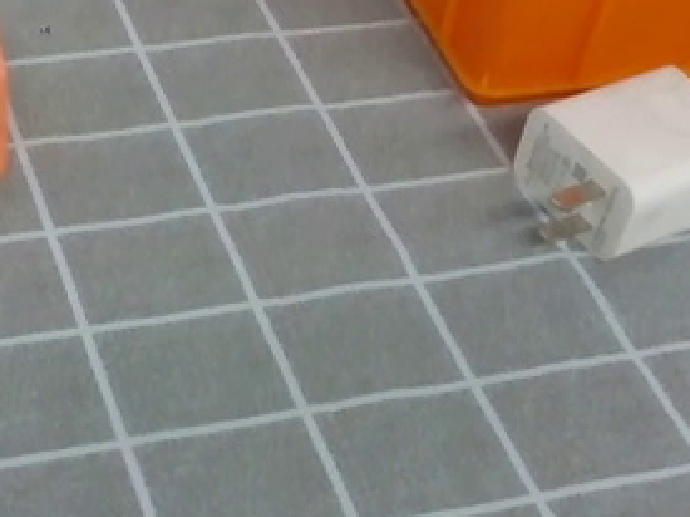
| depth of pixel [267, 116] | 48.7 centimetres |
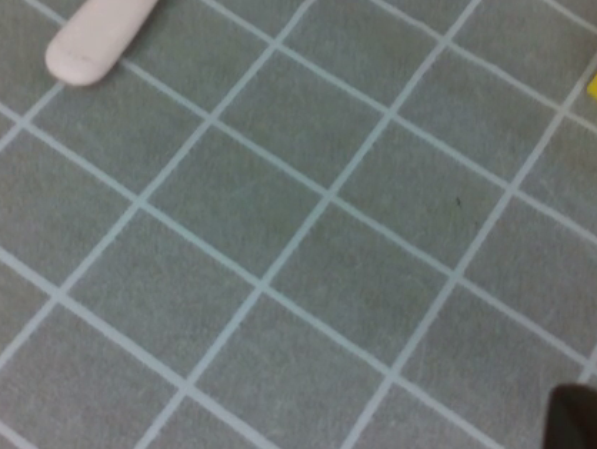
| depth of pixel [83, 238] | 27.4 centimetres |
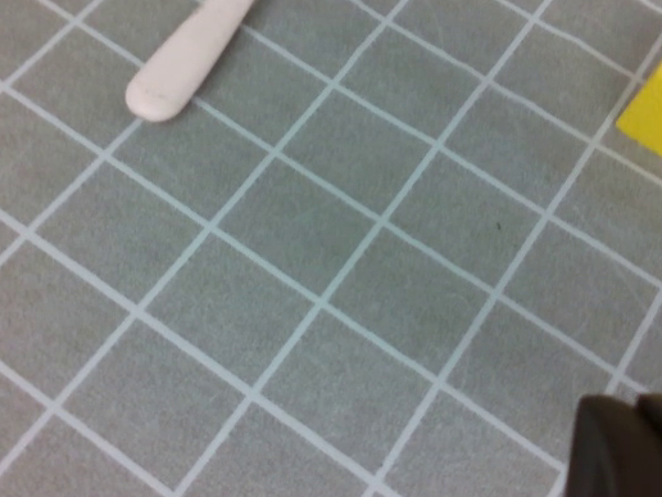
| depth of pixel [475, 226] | 29.2 centimetres |
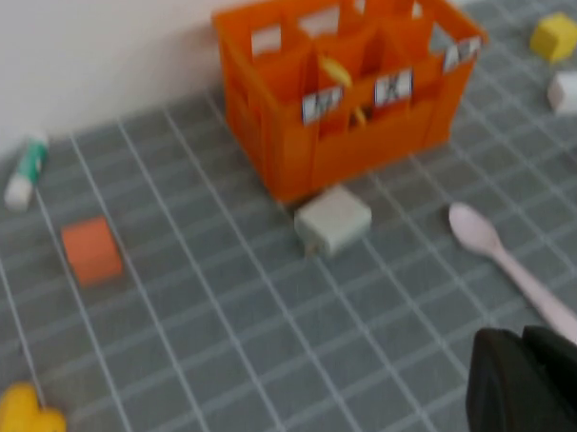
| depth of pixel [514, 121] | 61.5 centimetres |
